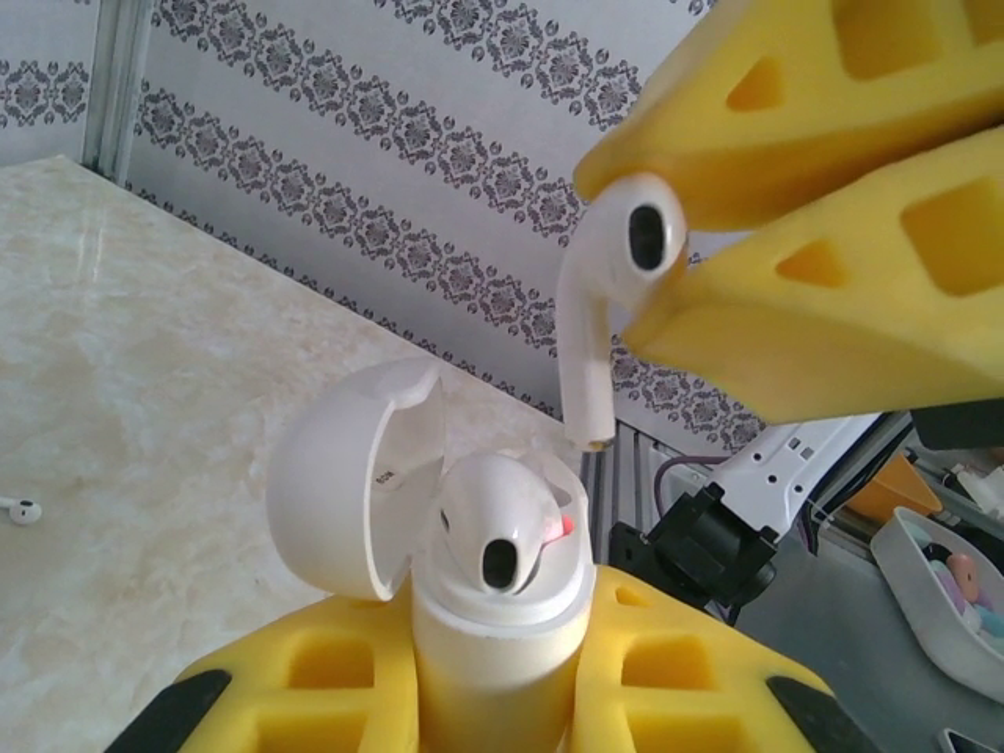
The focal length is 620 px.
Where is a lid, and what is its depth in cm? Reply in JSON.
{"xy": [338, 471], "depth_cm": 6.7}
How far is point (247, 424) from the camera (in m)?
0.517
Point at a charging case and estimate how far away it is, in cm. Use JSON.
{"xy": [487, 651], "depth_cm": 6.5}
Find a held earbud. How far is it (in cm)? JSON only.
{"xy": [604, 298], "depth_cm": 7.1}
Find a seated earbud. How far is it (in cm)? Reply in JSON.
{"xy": [502, 542], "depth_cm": 6.4}
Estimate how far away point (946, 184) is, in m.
0.060
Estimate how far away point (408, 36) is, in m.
0.664
